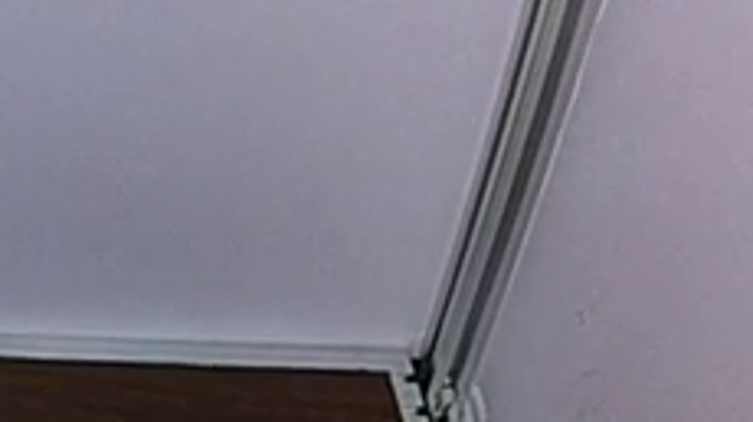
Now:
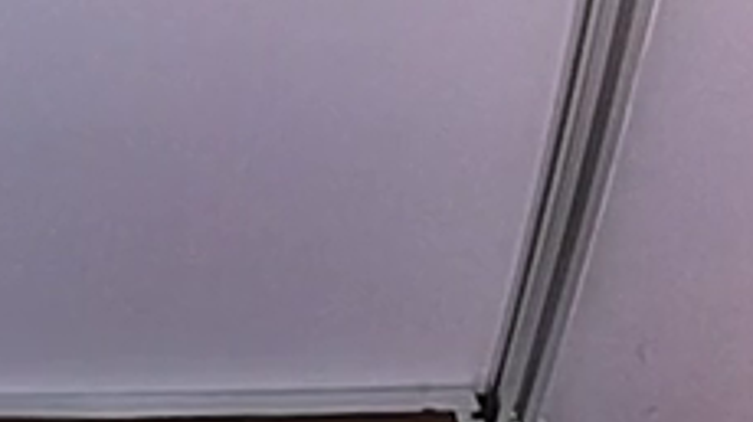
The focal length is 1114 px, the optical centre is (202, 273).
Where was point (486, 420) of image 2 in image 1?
[419, 383]
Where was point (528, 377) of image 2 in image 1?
[463, 345]
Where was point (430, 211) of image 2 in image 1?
[375, 168]
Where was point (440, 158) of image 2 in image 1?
[388, 115]
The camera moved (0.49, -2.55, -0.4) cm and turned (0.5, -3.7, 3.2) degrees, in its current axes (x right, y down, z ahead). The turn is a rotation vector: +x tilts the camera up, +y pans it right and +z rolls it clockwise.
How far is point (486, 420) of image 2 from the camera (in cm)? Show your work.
Same point in image 1: (419, 383)
Lens distortion: too large to triangulate
Depth by eye ~ 69.8 cm
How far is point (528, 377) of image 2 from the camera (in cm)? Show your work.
Same point in image 1: (463, 345)
Lens distortion: too large to triangulate
Depth by eye ~ 68.2 cm
